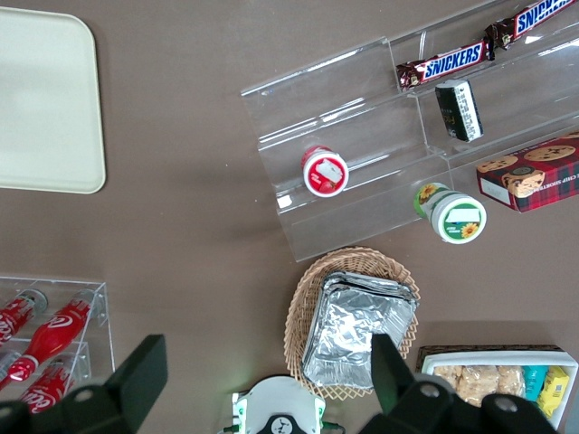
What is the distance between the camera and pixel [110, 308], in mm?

Approximately 643 mm.

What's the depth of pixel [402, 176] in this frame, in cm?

Approximately 56.1 cm.

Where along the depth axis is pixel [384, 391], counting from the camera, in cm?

Approximately 12.2 cm.

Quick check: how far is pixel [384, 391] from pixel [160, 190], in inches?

Approximately 20.8 in.

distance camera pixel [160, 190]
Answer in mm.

Approximately 579 mm.

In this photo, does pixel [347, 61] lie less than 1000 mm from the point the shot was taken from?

Yes.

